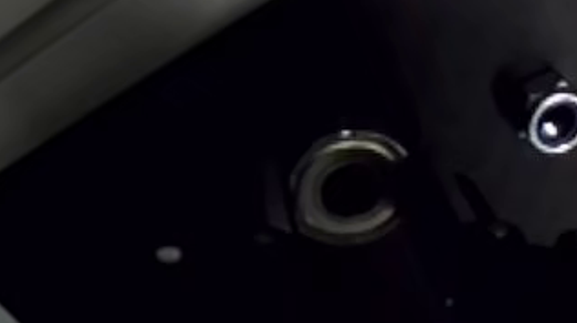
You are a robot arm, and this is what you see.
Q: does the camera sit more than 9 cm from the small bright stud at pixel (552, 117)
A: Yes.
Q: how far is it the bearing at pixel (349, 185) to the small bright stud at pixel (552, 117)
A: 5.7 cm.
Q: Not the pixel distance, the real one: how far is point (570, 55) from point (134, 35)?
A: 11.5 cm.
Q: The bearing at pixel (349, 185): less than 33 cm from camera?
A: Yes.
